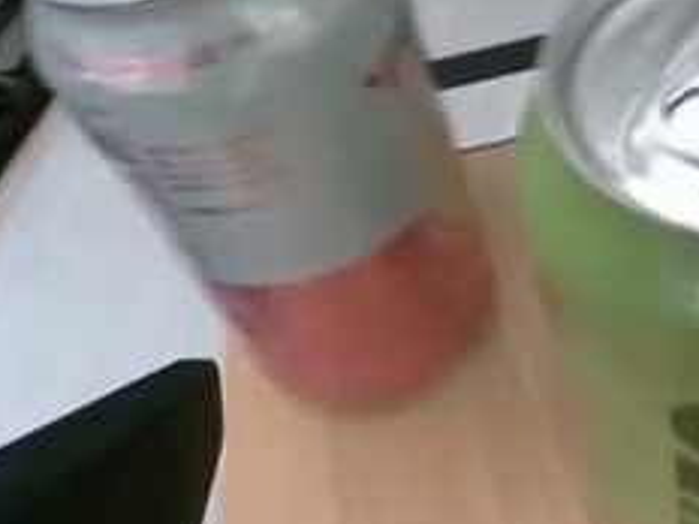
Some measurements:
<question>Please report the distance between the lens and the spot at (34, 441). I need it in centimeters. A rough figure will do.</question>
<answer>9 centimeters</answer>
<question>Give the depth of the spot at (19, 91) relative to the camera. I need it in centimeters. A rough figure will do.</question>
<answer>58 centimeters</answer>
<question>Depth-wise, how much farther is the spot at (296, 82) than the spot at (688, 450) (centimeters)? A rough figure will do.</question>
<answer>3 centimeters</answer>
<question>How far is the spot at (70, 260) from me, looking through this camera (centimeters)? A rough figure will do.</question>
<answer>51 centimeters</answer>
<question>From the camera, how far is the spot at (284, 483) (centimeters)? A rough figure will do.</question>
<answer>23 centimeters</answer>
